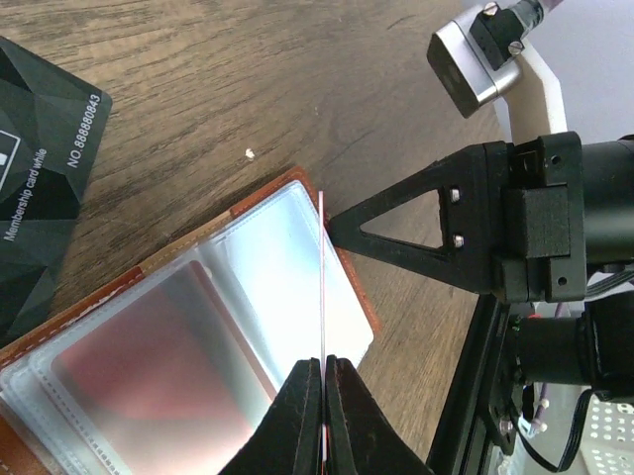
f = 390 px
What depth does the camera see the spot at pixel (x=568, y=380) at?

34.3 centimeters

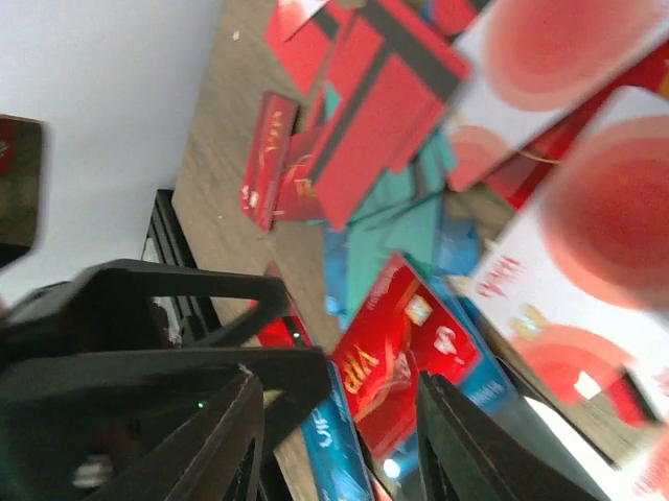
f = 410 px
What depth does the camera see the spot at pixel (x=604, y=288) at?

12.4 centimeters

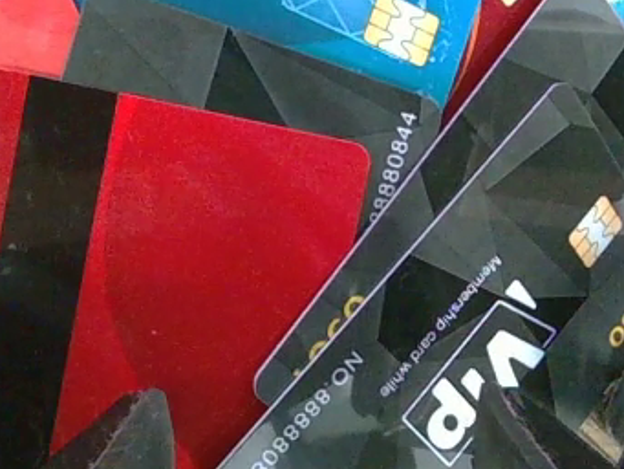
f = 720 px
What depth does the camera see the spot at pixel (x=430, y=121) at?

11.0 centimeters

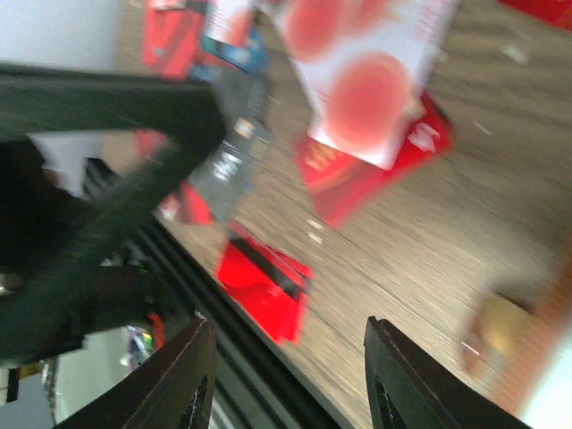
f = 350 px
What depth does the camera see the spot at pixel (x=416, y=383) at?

6.3 centimeters

